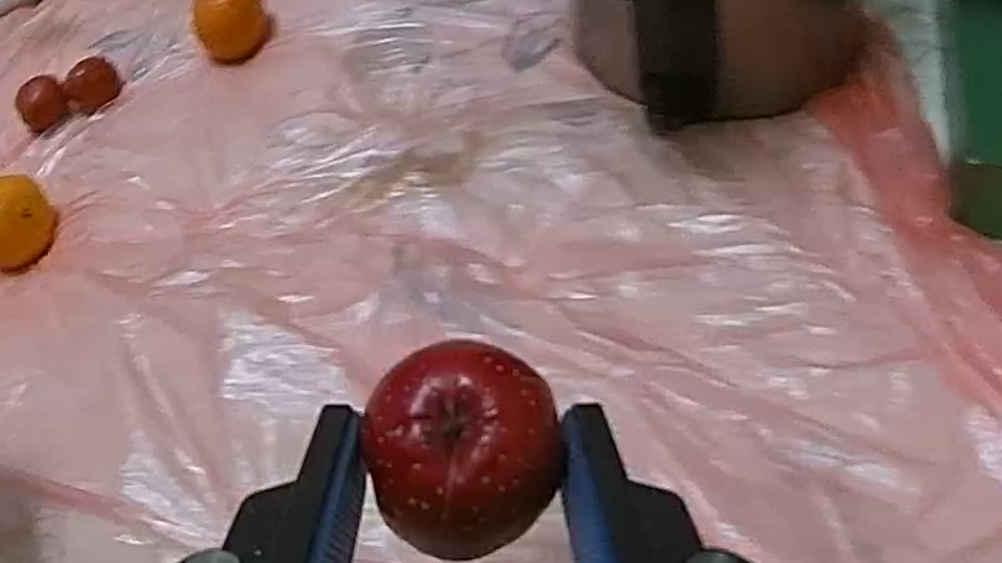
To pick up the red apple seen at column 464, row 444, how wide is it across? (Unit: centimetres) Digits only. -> 2.8
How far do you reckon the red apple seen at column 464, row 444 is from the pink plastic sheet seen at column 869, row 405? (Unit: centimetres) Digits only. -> 13.5
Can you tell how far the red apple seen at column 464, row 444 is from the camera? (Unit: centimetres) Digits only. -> 10.1
